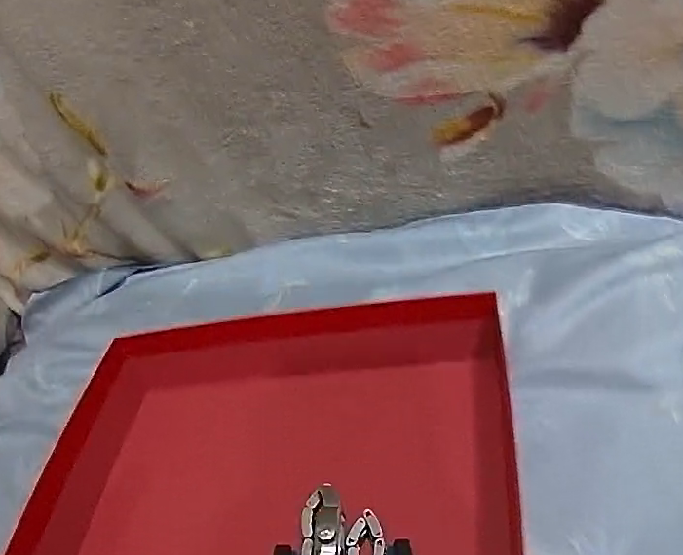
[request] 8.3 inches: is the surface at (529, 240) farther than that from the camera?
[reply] yes
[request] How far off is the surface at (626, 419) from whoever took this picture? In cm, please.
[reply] 28.6
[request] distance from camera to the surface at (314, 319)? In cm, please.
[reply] 35.0
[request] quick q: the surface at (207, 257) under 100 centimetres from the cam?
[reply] yes
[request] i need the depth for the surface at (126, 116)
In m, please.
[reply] 0.431
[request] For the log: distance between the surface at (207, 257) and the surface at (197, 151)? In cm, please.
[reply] 10.8
